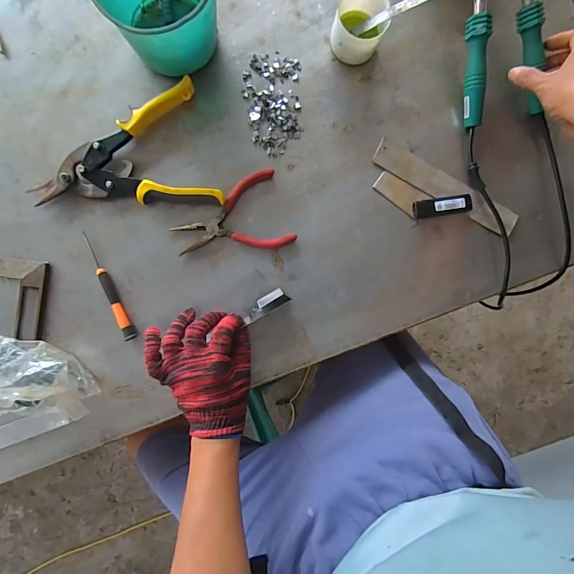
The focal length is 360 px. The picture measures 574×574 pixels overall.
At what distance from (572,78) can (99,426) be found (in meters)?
0.686

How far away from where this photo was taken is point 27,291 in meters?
0.439

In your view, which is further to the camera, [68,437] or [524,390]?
[524,390]

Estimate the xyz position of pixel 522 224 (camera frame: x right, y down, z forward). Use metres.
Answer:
(0.326, -0.086, 0.492)

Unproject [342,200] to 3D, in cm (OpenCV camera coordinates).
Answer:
(7.4, -11.5, 47.3)

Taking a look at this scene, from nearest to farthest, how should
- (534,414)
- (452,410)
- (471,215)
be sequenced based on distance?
(452,410) < (471,215) < (534,414)

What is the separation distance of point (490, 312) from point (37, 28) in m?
1.407

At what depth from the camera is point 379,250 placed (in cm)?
47.8

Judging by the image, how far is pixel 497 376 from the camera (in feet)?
4.313

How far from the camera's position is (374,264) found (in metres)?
0.479

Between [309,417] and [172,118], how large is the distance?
1.497 ft

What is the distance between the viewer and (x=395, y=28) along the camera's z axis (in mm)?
477

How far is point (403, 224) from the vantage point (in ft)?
1.575

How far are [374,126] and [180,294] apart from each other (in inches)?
13.43

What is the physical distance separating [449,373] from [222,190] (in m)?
1.144

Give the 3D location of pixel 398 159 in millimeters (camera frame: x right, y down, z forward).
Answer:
(151, -172, 480)

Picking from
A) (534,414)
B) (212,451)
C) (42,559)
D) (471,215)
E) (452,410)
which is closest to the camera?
(212,451)

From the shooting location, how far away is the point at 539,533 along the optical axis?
0.794 ft

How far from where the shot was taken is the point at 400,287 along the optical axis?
1.576 feet

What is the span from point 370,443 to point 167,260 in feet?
1.136

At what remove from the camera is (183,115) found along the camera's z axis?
45.8 centimetres

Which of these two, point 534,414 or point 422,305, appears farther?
point 534,414

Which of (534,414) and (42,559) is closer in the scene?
(42,559)
